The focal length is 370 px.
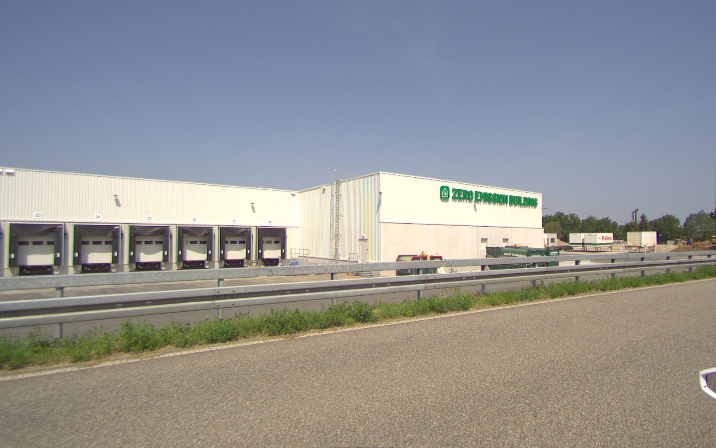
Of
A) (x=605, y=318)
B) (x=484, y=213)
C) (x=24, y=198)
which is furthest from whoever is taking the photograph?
(x=484, y=213)

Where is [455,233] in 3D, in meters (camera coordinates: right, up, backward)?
(9.36, -0.62, -36.07)

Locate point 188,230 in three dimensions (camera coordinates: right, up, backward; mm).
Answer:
(-17154, -405, -36597)

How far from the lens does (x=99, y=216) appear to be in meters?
32.9

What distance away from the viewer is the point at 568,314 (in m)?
6.49

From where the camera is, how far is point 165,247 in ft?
116

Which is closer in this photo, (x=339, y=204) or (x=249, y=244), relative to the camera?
(x=339, y=204)

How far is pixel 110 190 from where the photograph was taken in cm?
3342

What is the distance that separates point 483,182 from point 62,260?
39820 millimetres

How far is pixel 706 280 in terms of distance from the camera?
11209 millimetres

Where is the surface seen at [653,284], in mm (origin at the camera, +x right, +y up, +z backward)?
(8109, -1536, -10152)

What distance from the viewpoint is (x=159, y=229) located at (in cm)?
3509

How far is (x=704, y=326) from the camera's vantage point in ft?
18.9

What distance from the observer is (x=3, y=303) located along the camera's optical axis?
54.4 feet

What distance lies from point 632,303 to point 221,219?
3752 centimetres

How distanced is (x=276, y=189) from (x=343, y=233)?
1185 centimetres

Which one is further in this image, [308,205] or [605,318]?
[308,205]

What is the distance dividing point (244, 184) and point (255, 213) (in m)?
3.31

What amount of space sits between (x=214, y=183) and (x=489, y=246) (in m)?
28.9

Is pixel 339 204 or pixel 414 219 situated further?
pixel 339 204

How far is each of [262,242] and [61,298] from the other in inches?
945

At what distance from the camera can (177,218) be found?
1439 inches

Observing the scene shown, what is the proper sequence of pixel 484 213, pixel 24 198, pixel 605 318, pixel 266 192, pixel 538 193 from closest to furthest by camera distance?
pixel 605 318 < pixel 24 198 < pixel 484 213 < pixel 266 192 < pixel 538 193
